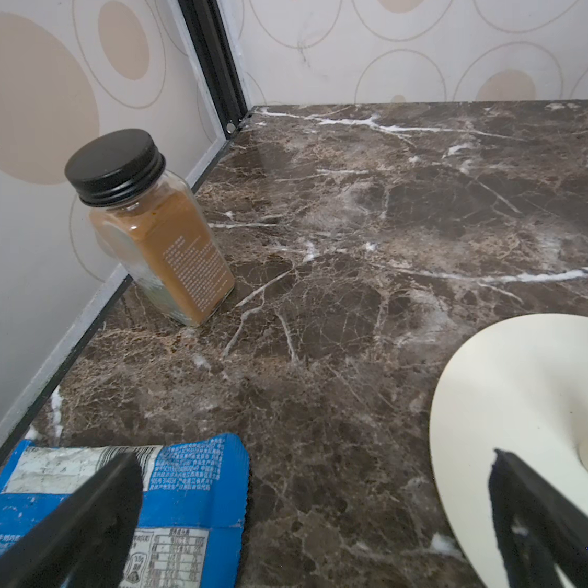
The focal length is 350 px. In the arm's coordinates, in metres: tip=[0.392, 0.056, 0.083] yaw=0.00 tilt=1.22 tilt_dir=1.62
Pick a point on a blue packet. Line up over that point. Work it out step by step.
Blue packet: at (195, 475)
Spot straight below the gripper: (341, 527)
Gap right in the image ≈ -0.064 m
Gap up in the image ≈ 0.018 m
Image right, in the arm's axes = (cos(yaw), sin(yaw)) = (cos(0.00), sin(0.00)) = (1.000, 0.000)
Image up, in the arm's axes = (-sin(yaw), cos(yaw)) = (0.000, 1.000)
Move = gap right × image right + gap up × image up = -0.064 × (1.000, 0.000) + 0.018 × (0.000, 1.000) = (-0.064, 0.018) m
Goal = tip + move = (0.392, 0.056) + (-0.064, 0.018) = (0.328, 0.074) m
Length of the move = √((-0.064)² + 0.018²) = 0.066 m
Lined up before the move (within 0.02 m)? 0.066 ≥ 0.02, so no
